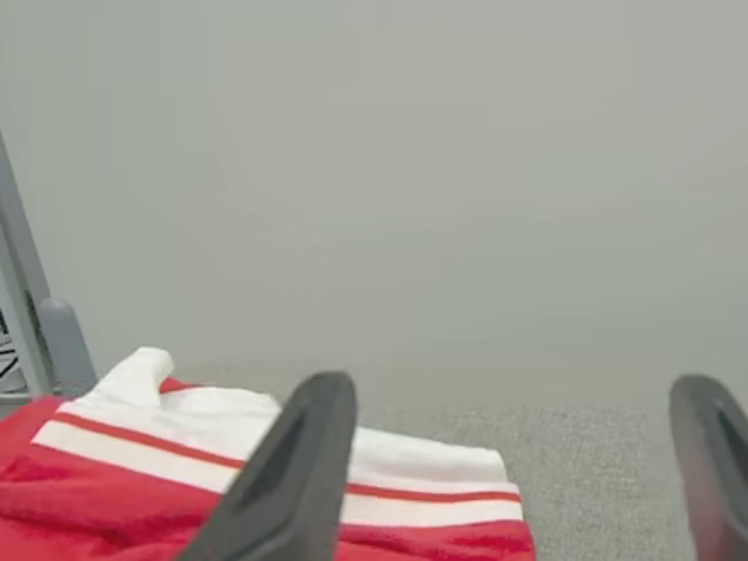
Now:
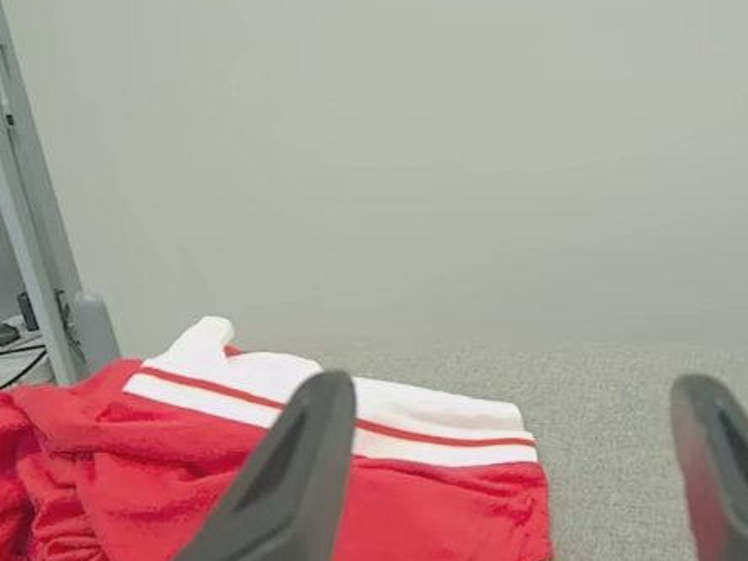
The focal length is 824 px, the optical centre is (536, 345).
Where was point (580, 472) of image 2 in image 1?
[572, 531]
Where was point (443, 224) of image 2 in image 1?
[430, 229]
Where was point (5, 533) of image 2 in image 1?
out of view
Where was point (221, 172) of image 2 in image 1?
[194, 173]
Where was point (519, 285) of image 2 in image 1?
[511, 294]
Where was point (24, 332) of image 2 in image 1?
out of view
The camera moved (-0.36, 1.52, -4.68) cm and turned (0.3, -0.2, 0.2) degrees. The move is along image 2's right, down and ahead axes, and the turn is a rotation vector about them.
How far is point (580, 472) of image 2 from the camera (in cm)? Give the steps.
Match in image 1: (572, 531)
Lens distortion: small
Corrected for the turn = (572, 531) rotated by (-0.3, 0.2, -0.2) degrees = (576, 535)
Disparity in y = 535 - 472 = 63 px
Pixels from centre = 535 - 345 = 190 px
Depth = (focal length × move down - pixels from centre × move ahead) / disparity = (824 × 1.52 - 190 × (-4.68)) / 63 = (1252.48 - (-889.2)) / 63 = 2141.68 / 63 = 34.0 cm
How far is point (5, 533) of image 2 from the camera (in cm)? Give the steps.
Match in image 1: out of view, so can't triangulate
Depth by eye ≈ 28.8 cm
